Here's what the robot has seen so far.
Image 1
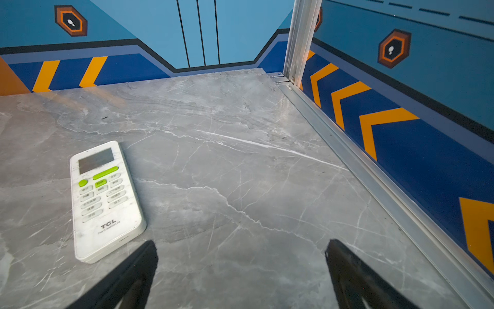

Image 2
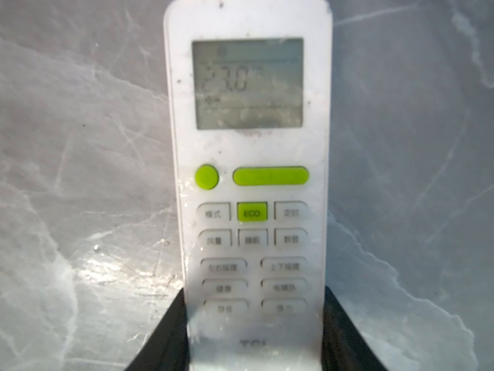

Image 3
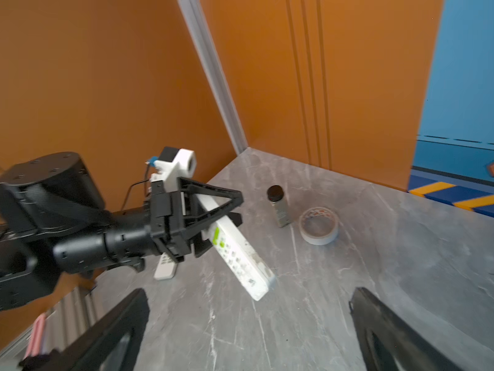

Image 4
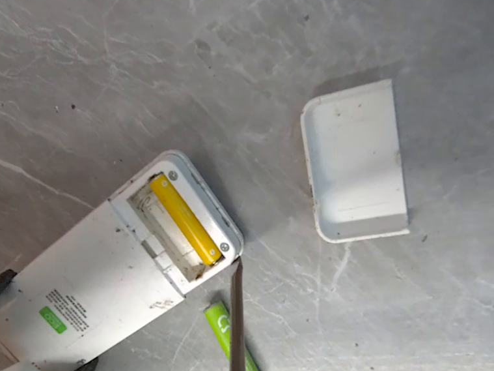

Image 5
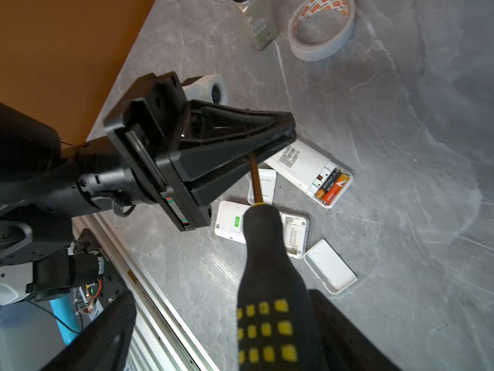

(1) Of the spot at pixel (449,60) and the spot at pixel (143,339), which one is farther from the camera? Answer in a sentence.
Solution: I'd go with the spot at pixel (143,339).
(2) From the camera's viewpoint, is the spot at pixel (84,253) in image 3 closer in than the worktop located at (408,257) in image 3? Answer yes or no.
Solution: yes
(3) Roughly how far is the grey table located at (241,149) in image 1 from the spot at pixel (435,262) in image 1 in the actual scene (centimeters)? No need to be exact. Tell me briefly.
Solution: Looks like 23 centimeters.
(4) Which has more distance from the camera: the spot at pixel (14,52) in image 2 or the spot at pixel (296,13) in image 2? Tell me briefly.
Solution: Looks like the spot at pixel (14,52) in image 2.
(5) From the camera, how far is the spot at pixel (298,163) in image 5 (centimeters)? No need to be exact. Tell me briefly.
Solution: Roughly 32 centimeters.
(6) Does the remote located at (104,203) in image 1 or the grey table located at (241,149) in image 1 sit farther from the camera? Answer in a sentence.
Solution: The grey table sits farther back.
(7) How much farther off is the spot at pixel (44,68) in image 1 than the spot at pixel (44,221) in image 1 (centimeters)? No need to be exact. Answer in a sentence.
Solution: My estimate is 15 centimeters.
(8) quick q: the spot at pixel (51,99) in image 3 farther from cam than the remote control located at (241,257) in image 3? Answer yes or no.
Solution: yes
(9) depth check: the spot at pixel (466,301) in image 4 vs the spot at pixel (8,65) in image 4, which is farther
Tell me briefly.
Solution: the spot at pixel (8,65) in image 4
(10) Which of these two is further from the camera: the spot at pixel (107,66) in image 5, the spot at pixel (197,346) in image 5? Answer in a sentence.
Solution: The spot at pixel (107,66) in image 5 lies farther out.
